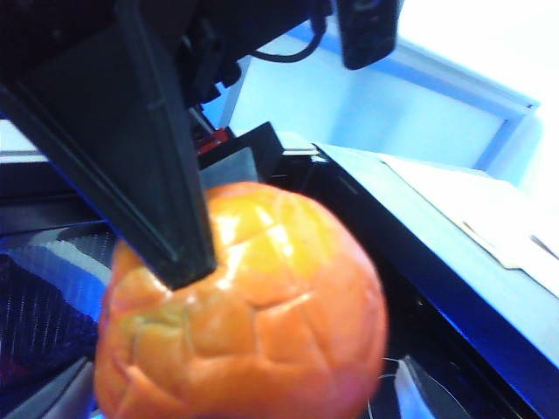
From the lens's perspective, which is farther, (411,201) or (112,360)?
(411,201)

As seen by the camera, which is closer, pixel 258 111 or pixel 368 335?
pixel 368 335

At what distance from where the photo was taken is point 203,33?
14.7 cm

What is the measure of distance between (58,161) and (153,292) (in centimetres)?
3.6

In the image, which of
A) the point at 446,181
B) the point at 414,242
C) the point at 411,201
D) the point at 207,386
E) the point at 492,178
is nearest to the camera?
the point at 207,386

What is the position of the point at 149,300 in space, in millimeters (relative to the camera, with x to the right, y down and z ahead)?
(-28, 19, 83)

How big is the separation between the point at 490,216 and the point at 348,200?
131 mm

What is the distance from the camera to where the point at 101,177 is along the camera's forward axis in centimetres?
8.9

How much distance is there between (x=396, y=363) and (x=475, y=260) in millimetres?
262

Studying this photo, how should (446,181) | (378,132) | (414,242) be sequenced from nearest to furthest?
(414,242)
(446,181)
(378,132)

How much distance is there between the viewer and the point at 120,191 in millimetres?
88

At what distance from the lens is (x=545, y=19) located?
2.465ft

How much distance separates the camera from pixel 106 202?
0.282ft

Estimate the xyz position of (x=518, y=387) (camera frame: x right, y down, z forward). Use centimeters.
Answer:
(12.4, 9.5, 21.0)

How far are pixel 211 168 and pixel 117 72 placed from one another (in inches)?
3.28

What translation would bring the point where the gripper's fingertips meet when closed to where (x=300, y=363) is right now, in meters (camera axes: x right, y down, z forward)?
(0.012, -0.006, -0.017)

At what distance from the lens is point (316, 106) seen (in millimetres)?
533

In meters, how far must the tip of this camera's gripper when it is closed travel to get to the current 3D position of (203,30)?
0.117

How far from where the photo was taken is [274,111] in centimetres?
50.5

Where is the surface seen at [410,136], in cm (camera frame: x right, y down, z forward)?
(20.7, -11.7, 65.3)

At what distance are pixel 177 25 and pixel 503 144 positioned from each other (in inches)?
31.00

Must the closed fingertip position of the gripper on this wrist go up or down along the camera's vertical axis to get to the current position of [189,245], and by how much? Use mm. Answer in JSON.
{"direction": "up", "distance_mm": 29}

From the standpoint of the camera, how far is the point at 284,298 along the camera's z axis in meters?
0.080

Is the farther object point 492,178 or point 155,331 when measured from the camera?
point 492,178

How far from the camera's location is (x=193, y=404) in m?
0.075

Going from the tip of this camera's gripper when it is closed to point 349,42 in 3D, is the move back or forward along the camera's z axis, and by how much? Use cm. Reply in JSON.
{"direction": "forward", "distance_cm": 6.4}

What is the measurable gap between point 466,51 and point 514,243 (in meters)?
0.723
